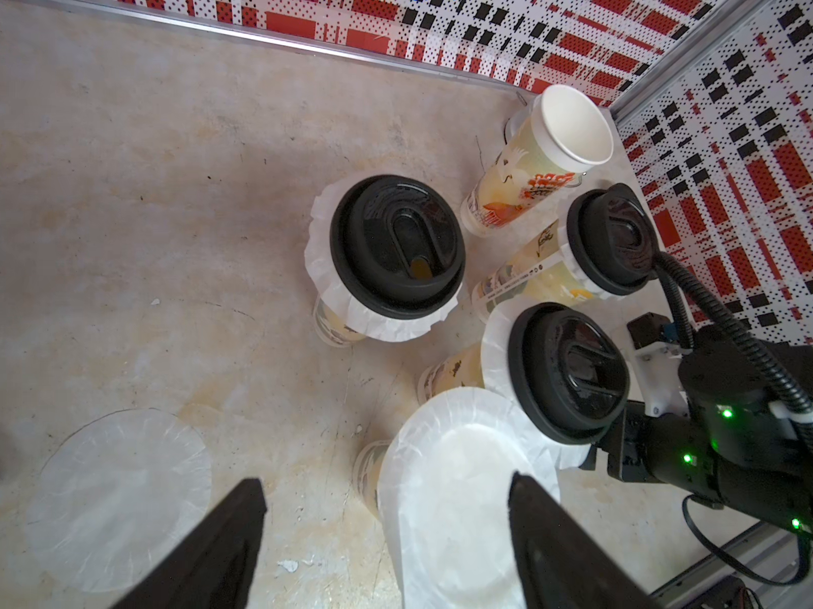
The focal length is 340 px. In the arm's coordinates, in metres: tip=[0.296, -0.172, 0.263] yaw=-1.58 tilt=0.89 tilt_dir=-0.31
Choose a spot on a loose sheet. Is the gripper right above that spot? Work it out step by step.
Loose sheet: at (119, 495)
Going straight down, the gripper lands at: (291, 458)
Gap right in the picture ≈ -0.129 m
Gap up in the picture ≈ -0.023 m
Picture right, in the arm's axes = (cos(yaw), sin(yaw)) = (cos(-1.58), sin(-1.58)) = (-0.009, -1.000)
Picture up, in the arm's axes = (-sin(yaw), cos(yaw)) = (1.000, -0.009)
Move = gap right × picture right + gap up × picture up = -0.129 × (-0.009, -1.000) + (-0.023) × (1.000, -0.009) = (-0.022, 0.129) m
Goal = tip + move = (0.296, -0.172) + (-0.022, 0.129) = (0.274, -0.043) m
Length of the move = √((-0.022)² + 0.129²) = 0.131 m
Lined up (within 0.02 m)? 0.131 ≥ 0.02, so no
